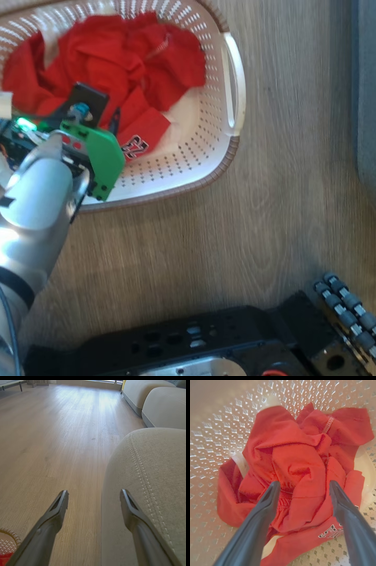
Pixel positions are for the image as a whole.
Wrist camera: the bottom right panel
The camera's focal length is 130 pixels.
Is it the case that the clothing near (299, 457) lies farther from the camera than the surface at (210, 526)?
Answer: nope
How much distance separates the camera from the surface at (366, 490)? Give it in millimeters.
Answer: 192
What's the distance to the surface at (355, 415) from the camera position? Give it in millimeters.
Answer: 150
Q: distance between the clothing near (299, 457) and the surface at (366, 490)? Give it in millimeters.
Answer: 144
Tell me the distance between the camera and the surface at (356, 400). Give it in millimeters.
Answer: 139
